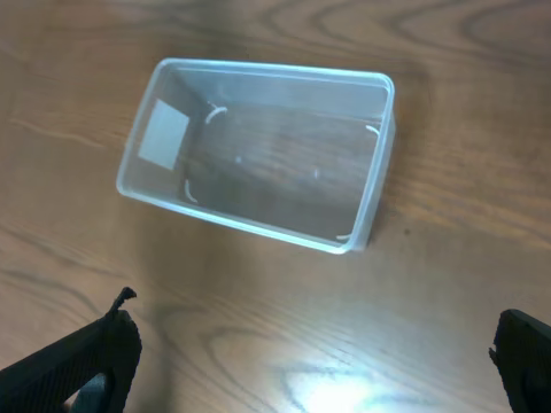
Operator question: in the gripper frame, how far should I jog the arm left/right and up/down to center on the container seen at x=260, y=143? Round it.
It's 8 cm to the left and 7 cm down in the gripper's frame.
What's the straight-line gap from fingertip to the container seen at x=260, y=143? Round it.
The gap is 44 cm.
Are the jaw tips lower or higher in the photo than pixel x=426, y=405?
In the photo, the jaw tips appear higher than pixel x=426, y=405.
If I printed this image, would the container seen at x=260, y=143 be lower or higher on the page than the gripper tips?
The container seen at x=260, y=143 is higher in the image.
